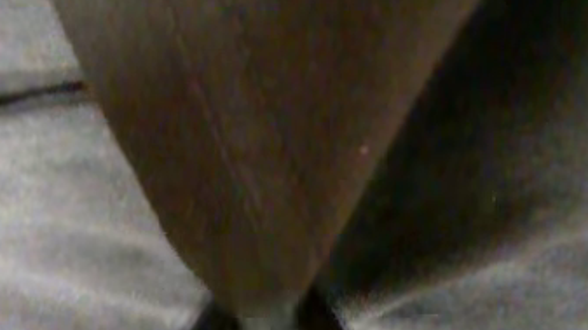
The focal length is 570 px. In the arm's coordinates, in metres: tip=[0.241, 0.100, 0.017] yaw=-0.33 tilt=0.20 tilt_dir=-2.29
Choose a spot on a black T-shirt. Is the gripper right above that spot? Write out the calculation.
Black T-shirt: pixel (234, 49)
Going straight down, the gripper lands at: (273, 217)
Offset right in the picture ≈ -0.006 m
Offset up in the picture ≈ 0.037 m
Picture right, in the arm's axes = (cos(yaw), sin(yaw)) = (cos(-0.33), sin(-0.33)) = (0.946, -0.324)
Picture up, in the arm's axes = (-sin(yaw), cos(yaw)) = (0.324, 0.946)
Move = offset right × picture right + offset up × picture up = -0.006 × (0.946, -0.324) + 0.037 × (0.324, 0.946) = (0.006, 0.037) m
New position = tip + move = (0.241, 0.100) + (0.006, 0.037) = (0.247, 0.137) m
Length of the move = √(0.006² + 0.037²) = 0.037 m
Lined up (within 0.02 m)? 0.037 ≥ 0.02, so no
